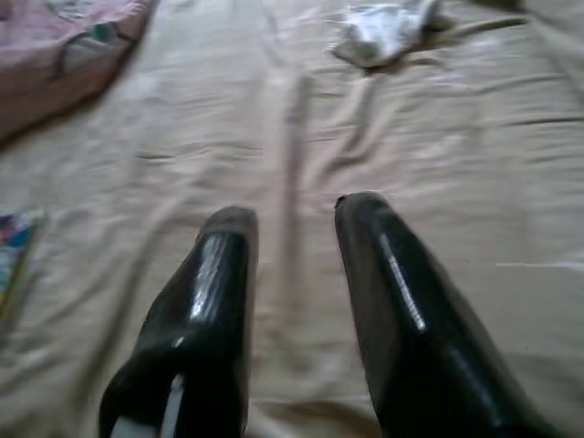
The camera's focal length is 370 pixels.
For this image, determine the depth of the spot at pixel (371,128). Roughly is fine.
About 45 cm.
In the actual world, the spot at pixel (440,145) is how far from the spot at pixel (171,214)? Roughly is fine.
About 32 cm.
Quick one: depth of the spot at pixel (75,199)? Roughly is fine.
About 45 cm.
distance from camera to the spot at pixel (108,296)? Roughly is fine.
About 36 cm.
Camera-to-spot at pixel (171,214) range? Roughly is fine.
About 41 cm.
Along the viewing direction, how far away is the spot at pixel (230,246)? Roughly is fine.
About 7 cm.
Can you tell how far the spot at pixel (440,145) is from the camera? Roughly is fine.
About 41 cm.
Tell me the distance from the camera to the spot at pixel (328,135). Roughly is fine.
About 45 cm.
